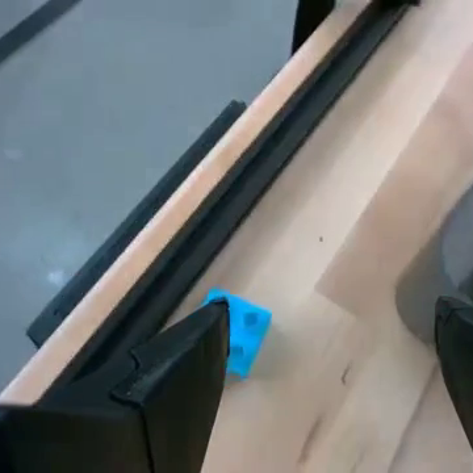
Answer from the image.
The blue brick is on the left or the right of the end effector? Reply in plain English. The blue brick? left.
From the tips of the fingers, how far forward along the approach axis is the blue brick? I need it in cm. Round it. Reply in plain English. Close to 8 cm.
From the end effector's own viewpoint, up or down to point at the blue brick? Reply in plain English. It's down.
